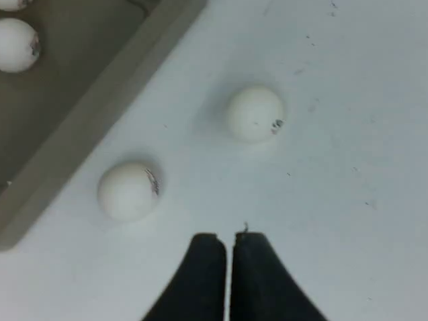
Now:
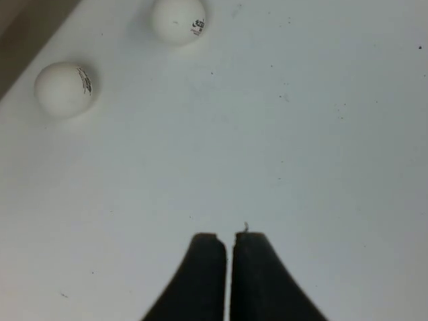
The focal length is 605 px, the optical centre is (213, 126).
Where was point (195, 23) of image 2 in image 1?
[275, 123]
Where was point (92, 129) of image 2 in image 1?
[157, 235]
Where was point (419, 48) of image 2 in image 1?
out of view
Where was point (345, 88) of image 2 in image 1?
out of view
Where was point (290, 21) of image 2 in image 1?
[373, 120]
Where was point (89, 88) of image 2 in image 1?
[156, 191]
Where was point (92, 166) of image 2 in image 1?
[158, 279]
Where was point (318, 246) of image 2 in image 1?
out of view
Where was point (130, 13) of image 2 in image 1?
[196, 103]
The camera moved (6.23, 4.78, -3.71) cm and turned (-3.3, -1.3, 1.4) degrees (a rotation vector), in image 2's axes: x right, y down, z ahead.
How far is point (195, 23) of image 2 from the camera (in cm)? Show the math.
Same point in image 1: (275, 123)
Lens distortion: small
With the camera's turn undone = (275, 123) rotated by (3.3, 1.3, -1.4) degrees = (289, 86)
Shift in x = 289 - 195 = 94 px
Pixels from centre = 289 - 213 = 76 px
Depth = (focal length * move right - pixels from centre * move ahead) / shift = (605 * 6.23 - 76 * (-3.71)) / 94 = (3769.15 - (-281.96)) / 94 = 4051.11 / 94 = 43.1 cm
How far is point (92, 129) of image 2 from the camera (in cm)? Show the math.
Same point in image 1: (157, 235)
Lens distortion: small
With the camera's turn undone = (157, 235) rotated by (3.3, 1.3, -1.4) degrees = (173, 200)
Shift in x = 173 - 92 = 81 px
Pixels from centre = 173 - 213 = -40 px
Depth = (focal length * move right - pixels from centre * move ahead) / shift = (605 * 6.23 - (-40) * (-3.71)) / 81 = (3769.15 - 148.4) / 81 = 3620.75 / 81 = 44.7 cm
